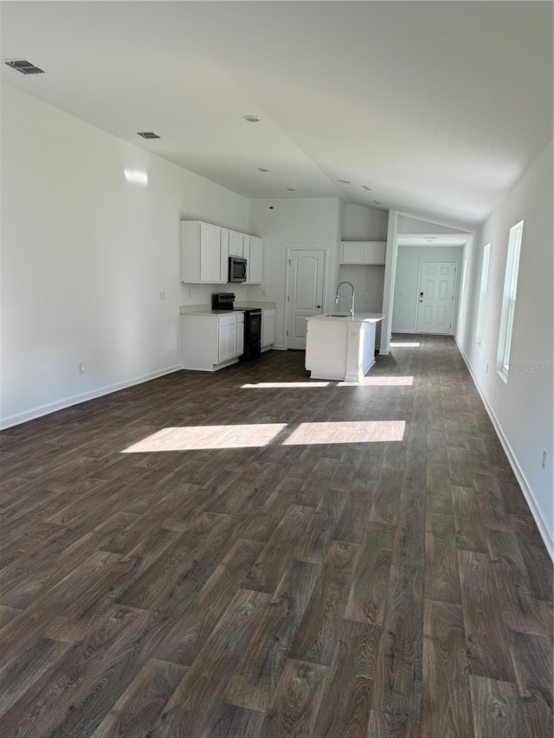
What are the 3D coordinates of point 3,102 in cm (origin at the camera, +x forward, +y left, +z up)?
(415, 226, 220)

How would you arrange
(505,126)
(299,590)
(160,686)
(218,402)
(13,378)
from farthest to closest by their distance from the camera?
(218,402) > (13,378) > (505,126) > (299,590) > (160,686)

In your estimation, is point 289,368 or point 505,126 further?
point 289,368

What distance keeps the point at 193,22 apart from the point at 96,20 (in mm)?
585

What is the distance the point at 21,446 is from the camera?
13.3 feet

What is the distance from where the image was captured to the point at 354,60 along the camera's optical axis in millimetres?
2857

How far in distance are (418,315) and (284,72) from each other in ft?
38.1

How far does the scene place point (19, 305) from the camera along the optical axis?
4.51 m

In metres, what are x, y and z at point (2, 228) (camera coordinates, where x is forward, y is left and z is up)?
(4.26, 2.32, 1.18)

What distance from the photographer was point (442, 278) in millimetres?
13836

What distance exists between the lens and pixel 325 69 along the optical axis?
3.09 m

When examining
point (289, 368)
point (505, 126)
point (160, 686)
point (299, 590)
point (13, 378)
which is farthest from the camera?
point (289, 368)

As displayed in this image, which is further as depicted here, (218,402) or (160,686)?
(218,402)

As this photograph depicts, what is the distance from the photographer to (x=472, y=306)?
356 inches

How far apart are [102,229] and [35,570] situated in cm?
412

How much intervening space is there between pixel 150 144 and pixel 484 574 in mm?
5620

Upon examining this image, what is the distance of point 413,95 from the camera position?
10.3ft

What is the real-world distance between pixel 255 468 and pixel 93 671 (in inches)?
81.0

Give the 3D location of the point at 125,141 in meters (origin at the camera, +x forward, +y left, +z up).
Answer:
(5.79, 1.75, 2.62)

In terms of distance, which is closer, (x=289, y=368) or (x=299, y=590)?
(x=299, y=590)

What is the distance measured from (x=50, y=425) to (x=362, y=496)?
2.96 meters

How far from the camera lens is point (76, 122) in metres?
5.00

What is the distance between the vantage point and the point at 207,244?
7.54m
